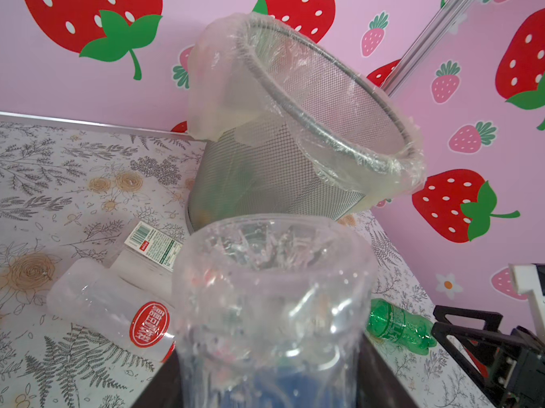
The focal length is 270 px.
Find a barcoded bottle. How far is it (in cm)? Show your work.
Location: (398, 327)
Edges: (395, 342), (408, 313)
Size in pixels = sqrt((408 - 395)^2 + (342 - 313)^2) = 32 px
Physical size: about 5.4 cm
Distance = focal length * physical size / size in pixels = 270 * 5.4 / 32 = 45.6 cm
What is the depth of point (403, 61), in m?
0.748
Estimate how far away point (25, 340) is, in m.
0.273
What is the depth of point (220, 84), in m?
0.271
